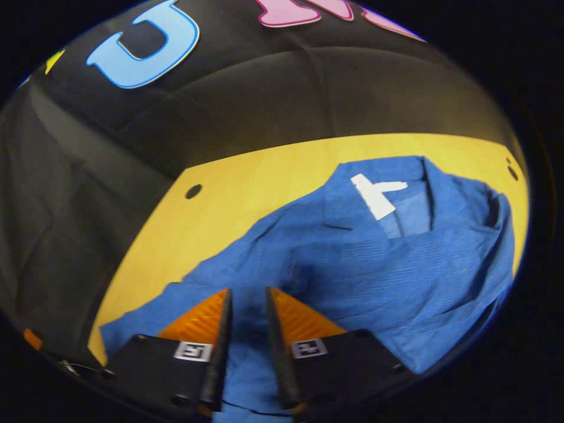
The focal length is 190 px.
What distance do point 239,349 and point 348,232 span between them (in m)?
0.21

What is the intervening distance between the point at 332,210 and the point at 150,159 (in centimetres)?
63.4

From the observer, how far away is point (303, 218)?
10.64 inches

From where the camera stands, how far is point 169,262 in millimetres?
294

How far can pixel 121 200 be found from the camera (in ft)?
1.87

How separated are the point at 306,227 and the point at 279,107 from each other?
291mm

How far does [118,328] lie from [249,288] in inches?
12.07

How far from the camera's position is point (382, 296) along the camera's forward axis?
0.519 feet

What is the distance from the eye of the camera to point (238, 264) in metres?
0.25

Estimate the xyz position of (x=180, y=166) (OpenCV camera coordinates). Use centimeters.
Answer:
(-34.4, -18.1, 56.3)

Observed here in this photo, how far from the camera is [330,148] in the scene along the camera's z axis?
37.4 centimetres

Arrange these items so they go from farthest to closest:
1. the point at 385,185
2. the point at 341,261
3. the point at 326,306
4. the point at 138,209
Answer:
the point at 138,209
the point at 385,185
the point at 341,261
the point at 326,306

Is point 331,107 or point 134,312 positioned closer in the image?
point 134,312

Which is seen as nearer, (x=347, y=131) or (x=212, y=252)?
(x=212, y=252)

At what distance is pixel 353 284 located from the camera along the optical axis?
18.3cm

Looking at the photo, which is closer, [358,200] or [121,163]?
[358,200]

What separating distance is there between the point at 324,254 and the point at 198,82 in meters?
0.44

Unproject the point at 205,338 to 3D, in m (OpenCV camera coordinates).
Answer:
(-0.034, 0.072, 0.068)

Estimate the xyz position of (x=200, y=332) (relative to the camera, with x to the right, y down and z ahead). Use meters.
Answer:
(-0.039, 0.073, 0.072)

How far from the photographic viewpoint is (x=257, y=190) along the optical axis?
1.164ft

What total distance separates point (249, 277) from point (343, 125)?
0.39 meters

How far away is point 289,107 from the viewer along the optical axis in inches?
13.62

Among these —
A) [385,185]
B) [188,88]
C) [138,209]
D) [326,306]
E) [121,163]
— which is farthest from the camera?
[138,209]
